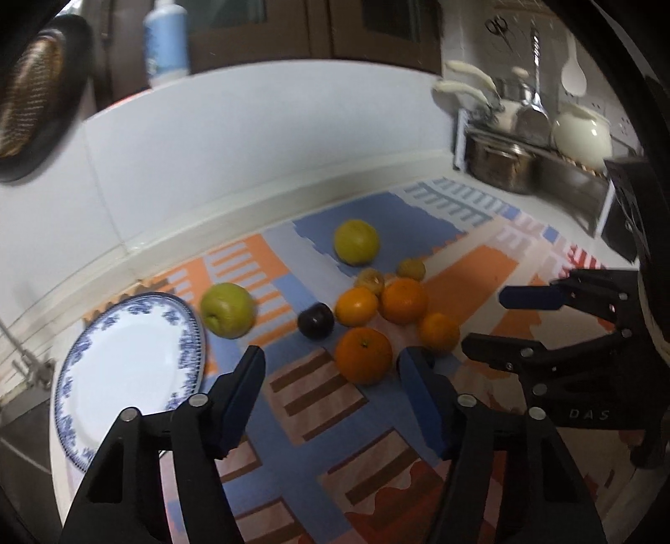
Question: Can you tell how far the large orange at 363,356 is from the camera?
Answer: 0.163 meters

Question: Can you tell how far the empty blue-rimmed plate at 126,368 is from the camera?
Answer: 0.184 meters

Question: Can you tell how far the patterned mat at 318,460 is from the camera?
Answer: 0.136 meters

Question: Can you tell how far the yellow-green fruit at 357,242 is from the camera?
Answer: 0.258 meters

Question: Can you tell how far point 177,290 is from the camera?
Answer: 0.273 meters

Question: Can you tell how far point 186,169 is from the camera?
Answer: 0.275 meters

